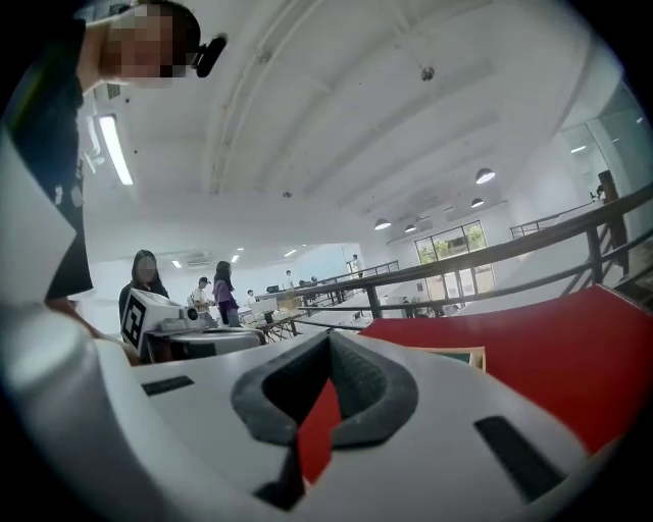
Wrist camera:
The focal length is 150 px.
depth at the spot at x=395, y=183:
4.63 metres
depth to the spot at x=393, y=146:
3.17 metres
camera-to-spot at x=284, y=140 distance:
2.59 metres
